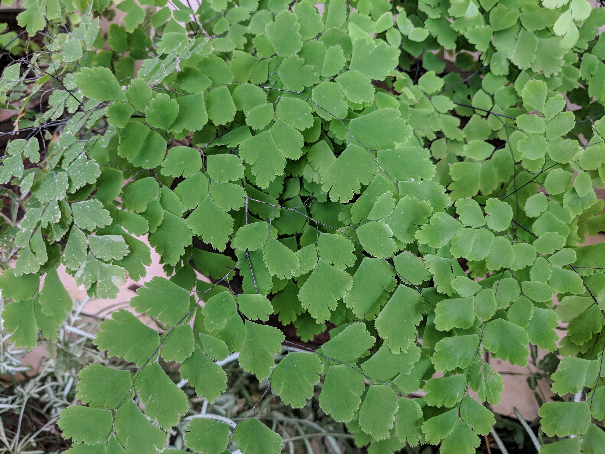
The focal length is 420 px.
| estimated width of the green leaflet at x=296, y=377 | 0.019 m. |
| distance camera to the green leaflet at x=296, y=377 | 0.147 m. |
